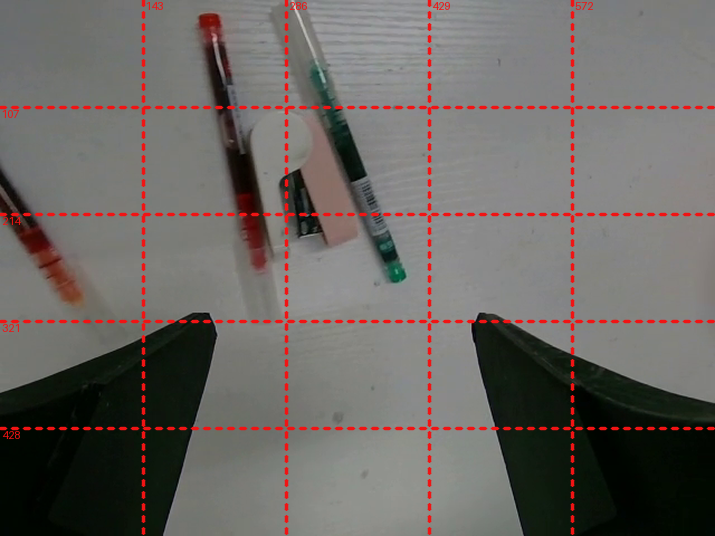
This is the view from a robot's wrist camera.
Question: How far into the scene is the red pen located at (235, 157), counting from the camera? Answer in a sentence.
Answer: From where the picture was taken, the red pen located at (235, 157) is about 19.8 centimeters away.

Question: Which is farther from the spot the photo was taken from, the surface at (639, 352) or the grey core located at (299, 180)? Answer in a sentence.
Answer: Between the grey core located at (299, 180) and the surface at (639, 352), the one that lies farther from the camera is the surface at (639, 352).

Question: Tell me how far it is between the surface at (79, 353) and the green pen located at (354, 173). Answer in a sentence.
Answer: The distance separating the surface at (79, 353) and the green pen located at (354, 173) is roughly 16.0 centimeters.

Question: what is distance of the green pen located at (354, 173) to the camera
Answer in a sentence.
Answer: The picture puts the green pen located at (354, 173) at a depth of 21.1 centimeters.

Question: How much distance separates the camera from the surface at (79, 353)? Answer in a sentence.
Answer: In camera coordinates, the surface at (79, 353) has a depth of 21.1 centimeters.

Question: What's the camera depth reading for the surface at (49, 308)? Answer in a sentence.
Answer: Along the camera's viewing axis, the surface at (49, 308) is 20.2 centimeters out.

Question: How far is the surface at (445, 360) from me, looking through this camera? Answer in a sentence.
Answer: The surface at (445, 360) appears at a camera distance of 26.0 centimeters.

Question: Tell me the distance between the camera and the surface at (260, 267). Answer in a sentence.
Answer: The z-distance from the camera to the surface at (260, 267) is 21.6 centimeters.

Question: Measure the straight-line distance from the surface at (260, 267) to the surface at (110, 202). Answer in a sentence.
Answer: The vector from the surface at (260, 267) to the surface at (110, 202) has a length of 7.3 centimeters.

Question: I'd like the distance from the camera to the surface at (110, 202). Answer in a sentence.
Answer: The surface at (110, 202) appears at a camera distance of 19.6 centimeters.

